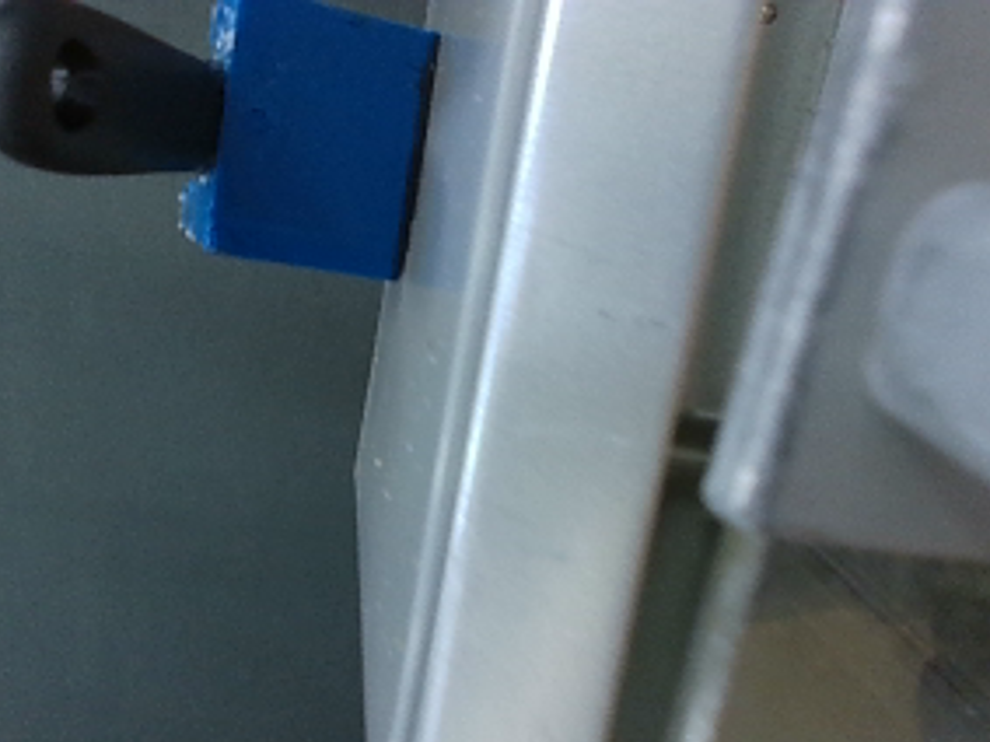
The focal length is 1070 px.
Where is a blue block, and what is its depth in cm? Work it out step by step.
Location: (309, 183)
Edge pixels: (224, 120), (417, 151)
Size in the image = sqrt((417 - 224)^2 + (151 - 120)^2) = 195 px
True size: about 3.8 cm
Depth = focal length * true size / size in the image = 1070 * 3.8 / 195 = 20.9 cm
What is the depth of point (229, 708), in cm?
64.6
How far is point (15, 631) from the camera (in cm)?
60.6
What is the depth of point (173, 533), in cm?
58.2
